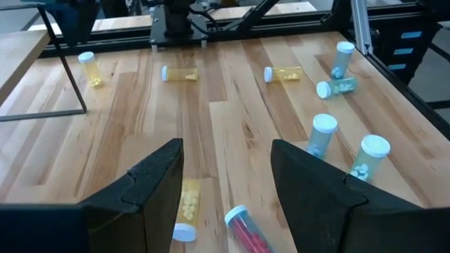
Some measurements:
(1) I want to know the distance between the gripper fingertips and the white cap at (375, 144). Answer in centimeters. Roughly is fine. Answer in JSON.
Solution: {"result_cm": 24}
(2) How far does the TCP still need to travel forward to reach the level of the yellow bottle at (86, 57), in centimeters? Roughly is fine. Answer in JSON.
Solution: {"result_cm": 36}
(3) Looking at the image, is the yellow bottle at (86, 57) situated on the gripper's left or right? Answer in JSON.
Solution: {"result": "left"}
